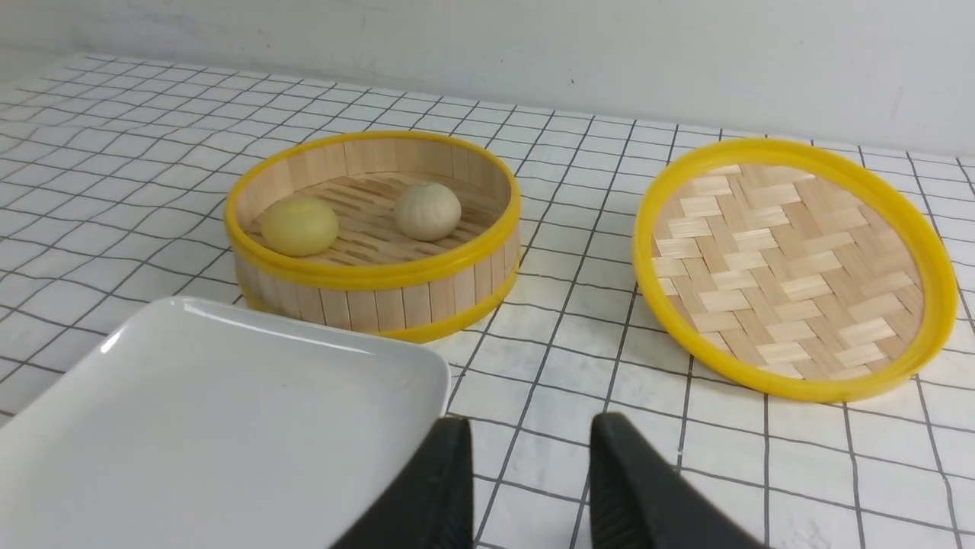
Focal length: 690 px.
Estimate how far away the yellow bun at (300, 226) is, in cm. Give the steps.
True span ≈ 5.6 cm
Endpoints: (261, 226), (338, 226)
Apparent span = 338 - 261 = 77 px
Distance = focal length × true span / apparent span = 690 × 5.6 / 77 = 50.2 cm
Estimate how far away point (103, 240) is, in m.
0.595
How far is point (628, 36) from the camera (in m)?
0.767
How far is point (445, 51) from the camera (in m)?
0.846
